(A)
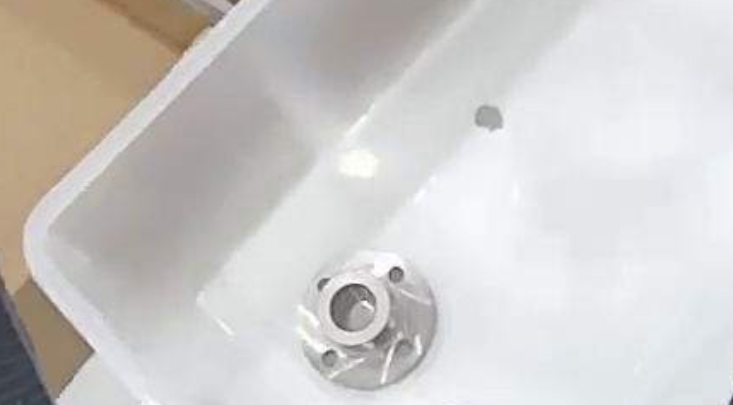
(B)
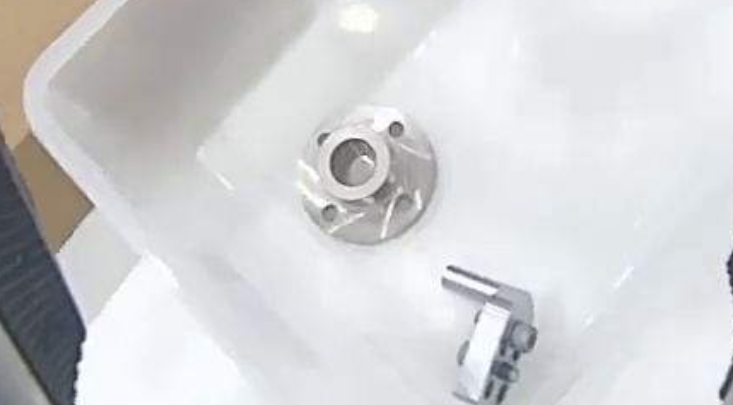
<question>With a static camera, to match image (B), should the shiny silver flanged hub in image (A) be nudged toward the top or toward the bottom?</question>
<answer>toward the top</answer>
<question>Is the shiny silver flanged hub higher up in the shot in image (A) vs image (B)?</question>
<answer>no</answer>
